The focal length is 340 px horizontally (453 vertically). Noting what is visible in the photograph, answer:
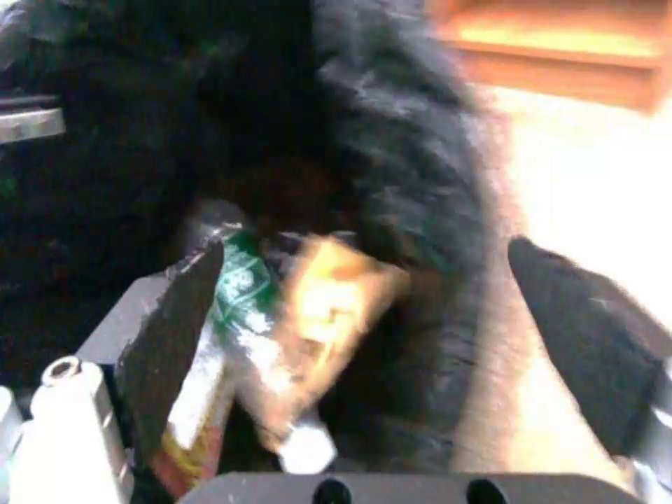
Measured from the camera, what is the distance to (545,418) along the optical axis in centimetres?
31.3

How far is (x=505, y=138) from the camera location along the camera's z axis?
557 mm

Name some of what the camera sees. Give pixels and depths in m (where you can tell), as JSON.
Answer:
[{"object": "green label", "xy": [241, 287]}, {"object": "yellow wrapper", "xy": [328, 308], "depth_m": 0.235}]

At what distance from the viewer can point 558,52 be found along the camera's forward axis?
54.6 centimetres

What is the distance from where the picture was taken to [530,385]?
1.098ft

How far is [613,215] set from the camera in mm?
416

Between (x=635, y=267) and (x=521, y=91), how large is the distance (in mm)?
340

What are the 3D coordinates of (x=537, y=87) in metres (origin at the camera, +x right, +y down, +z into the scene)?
(0.355, -0.219, 0.595)

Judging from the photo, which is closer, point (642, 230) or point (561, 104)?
point (642, 230)

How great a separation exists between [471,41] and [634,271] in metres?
0.428

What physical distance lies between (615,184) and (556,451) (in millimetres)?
302

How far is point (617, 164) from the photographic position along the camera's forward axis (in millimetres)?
460

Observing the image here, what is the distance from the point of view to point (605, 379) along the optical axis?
81 millimetres

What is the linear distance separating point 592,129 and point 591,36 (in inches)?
4.56

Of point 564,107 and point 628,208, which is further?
point 564,107

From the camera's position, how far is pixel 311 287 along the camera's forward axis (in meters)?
0.245

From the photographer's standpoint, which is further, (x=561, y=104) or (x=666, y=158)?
(x=561, y=104)

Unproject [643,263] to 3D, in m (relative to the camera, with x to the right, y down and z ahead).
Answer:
(0.337, 0.009, 0.371)
